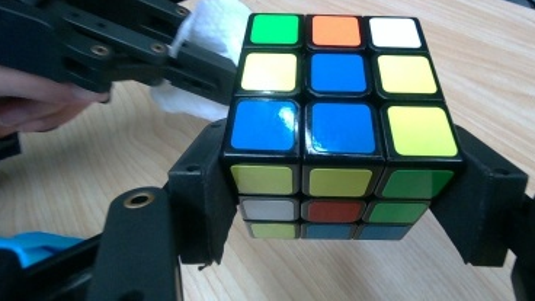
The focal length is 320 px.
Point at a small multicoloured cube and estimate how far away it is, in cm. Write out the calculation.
Pixel: (340, 156)
Opposite edges: (228, 124), (454, 129)
Apparent span = sqrt((454 - 228)^2 + (129 - 124)^2) = 226 px
True span: about 4.8 cm
Distance = focal length * true span / apparent span = 320 * 4.8 / 226 = 6.8 cm
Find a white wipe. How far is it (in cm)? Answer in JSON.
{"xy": [212, 28], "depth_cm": 14.8}
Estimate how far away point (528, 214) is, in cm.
6.1
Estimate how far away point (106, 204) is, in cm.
20.5
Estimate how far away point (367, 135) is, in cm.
6.6
